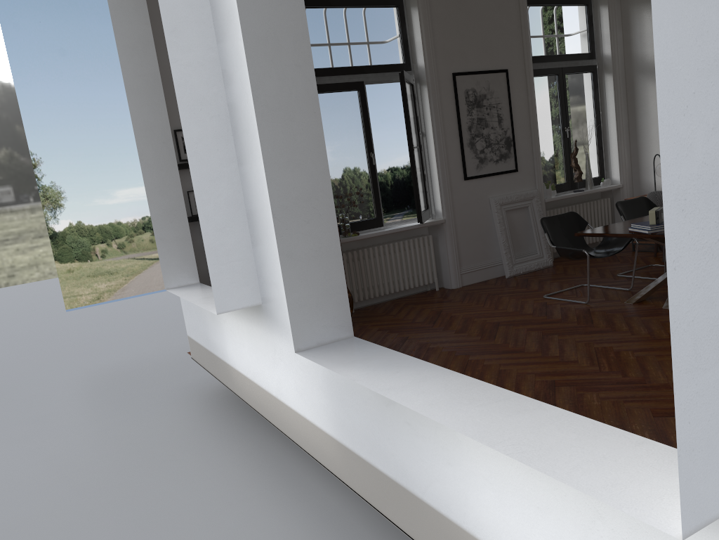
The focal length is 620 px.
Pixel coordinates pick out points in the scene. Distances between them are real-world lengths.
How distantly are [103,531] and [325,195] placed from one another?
2.79 meters

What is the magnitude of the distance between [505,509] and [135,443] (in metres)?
4.17

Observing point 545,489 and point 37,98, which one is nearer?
point 545,489

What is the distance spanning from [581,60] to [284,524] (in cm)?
797

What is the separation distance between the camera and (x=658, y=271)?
730cm

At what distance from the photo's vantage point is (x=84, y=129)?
348 inches

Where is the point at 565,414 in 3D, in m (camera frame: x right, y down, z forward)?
(0.57, 0.36, 1.72)

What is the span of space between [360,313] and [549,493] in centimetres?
552

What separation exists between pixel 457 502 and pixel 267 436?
9.98 feet

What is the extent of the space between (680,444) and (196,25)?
3483 millimetres

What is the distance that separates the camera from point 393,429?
2723 mm

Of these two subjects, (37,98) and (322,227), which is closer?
(322,227)

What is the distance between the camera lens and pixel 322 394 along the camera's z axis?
11.1 feet

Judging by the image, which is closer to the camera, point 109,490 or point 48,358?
point 109,490

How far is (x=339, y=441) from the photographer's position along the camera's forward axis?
3.31m

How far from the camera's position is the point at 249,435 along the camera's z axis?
5229 mm

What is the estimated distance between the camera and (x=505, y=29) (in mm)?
8023

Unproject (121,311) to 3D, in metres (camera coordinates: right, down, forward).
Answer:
(-4.74, 0.56, 12.42)

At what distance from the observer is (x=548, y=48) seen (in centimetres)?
877

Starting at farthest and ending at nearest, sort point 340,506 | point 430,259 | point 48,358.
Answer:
point 48,358
point 430,259
point 340,506

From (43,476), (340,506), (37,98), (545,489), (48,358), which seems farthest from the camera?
(48,358)

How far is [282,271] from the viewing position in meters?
2.69

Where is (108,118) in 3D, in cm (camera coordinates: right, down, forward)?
(-362, -238, 898)
